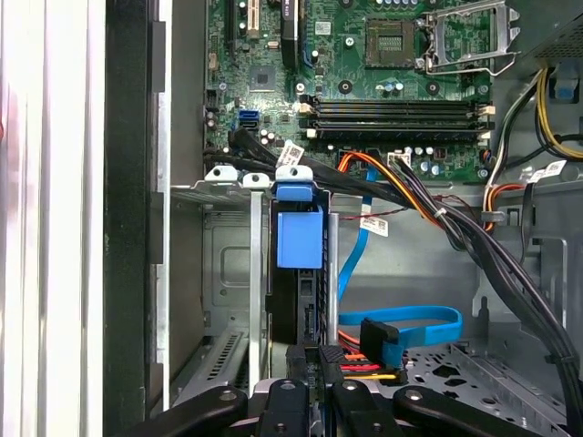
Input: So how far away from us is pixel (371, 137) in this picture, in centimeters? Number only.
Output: 29.8
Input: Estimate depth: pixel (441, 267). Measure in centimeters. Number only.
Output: 32.9
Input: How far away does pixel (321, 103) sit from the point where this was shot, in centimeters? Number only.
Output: 30.6
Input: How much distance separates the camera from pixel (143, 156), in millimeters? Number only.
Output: 155
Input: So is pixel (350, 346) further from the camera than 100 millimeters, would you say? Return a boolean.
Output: true
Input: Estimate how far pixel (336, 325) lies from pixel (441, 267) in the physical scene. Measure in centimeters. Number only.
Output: 18.6
